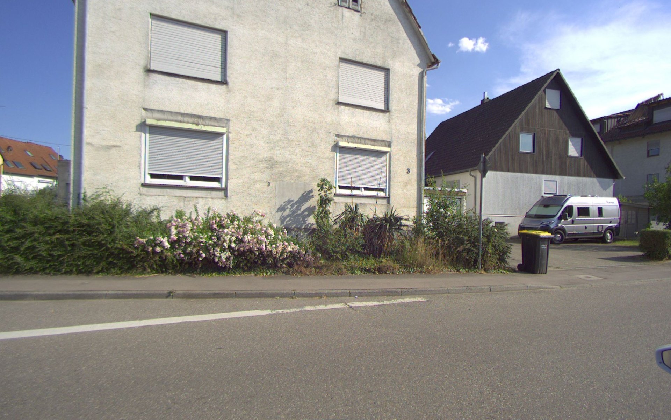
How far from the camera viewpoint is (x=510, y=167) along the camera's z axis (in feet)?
69.1

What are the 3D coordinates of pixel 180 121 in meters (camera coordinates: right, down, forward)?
(-4.06, -2.25, 8.85)

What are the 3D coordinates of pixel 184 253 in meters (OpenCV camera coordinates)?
(-3.19, 0.81, 7.14)

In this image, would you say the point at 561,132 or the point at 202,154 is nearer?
the point at 202,154

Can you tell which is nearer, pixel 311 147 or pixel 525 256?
pixel 525 256

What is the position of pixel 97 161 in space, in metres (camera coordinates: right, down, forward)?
(-5.72, -1.18, 8.18)

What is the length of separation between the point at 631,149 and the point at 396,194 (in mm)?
31738

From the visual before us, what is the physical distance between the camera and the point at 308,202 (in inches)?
410

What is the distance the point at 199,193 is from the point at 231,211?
6.22ft

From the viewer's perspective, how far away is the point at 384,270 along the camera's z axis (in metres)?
7.70

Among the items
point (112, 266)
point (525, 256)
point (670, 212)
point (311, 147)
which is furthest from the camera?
point (670, 212)

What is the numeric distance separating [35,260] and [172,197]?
3.01 meters

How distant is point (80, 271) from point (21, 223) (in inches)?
58.0

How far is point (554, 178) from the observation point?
21955 mm

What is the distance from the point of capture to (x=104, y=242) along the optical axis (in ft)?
23.2

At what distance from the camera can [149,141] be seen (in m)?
8.68

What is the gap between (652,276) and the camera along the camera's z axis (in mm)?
9177

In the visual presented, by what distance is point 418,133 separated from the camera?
39.8 feet

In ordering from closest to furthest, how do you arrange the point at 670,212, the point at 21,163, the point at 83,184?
the point at 83,184, the point at 670,212, the point at 21,163

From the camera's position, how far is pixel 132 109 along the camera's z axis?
335 inches

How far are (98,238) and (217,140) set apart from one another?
12.2ft

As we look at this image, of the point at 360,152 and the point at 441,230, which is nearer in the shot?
the point at 441,230

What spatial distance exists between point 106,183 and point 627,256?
676 inches
